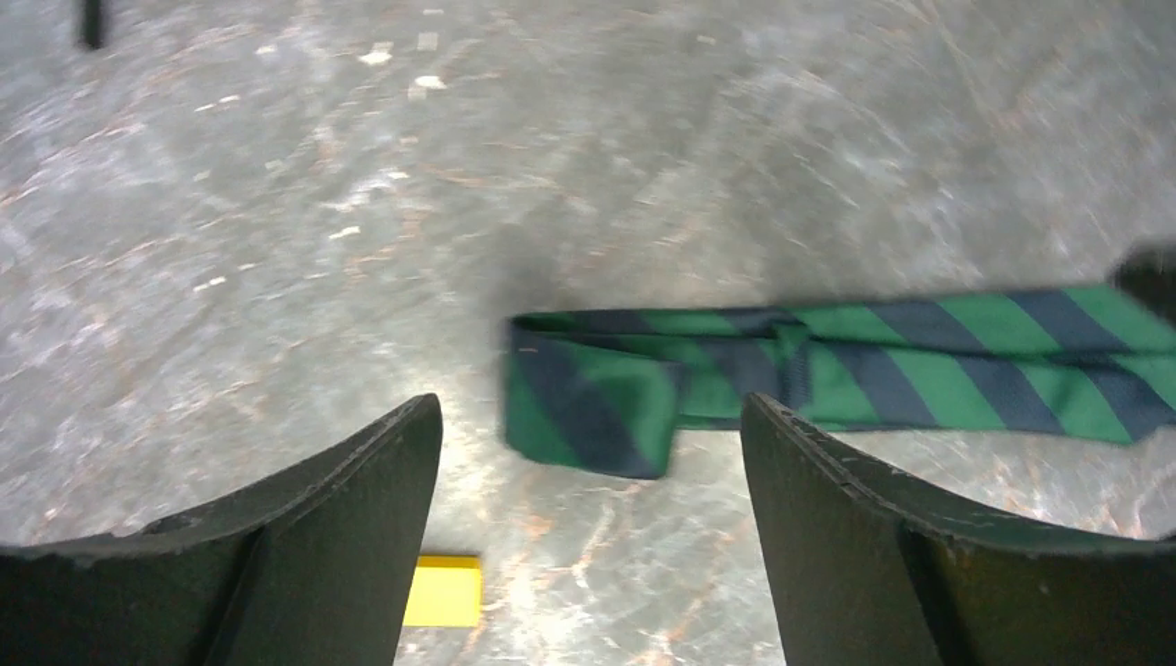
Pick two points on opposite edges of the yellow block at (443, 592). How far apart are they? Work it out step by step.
Actual span ≈ 2.9 cm
Edges: (443, 557), (443, 626)
Apparent span = 626 - 557 = 69 px
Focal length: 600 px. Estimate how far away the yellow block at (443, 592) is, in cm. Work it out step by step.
Distance from the camera = focal length × actual span / apparent span = 600 × 2.9 / 69 = 25.2 cm
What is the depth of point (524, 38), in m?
0.259
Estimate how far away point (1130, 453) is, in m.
0.281
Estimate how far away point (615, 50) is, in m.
0.262
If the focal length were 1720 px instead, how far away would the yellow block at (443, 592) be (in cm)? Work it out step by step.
Distance from the camera = focal length × actual span / apparent span = 1720 × 2.9 / 69 = 72.3 cm
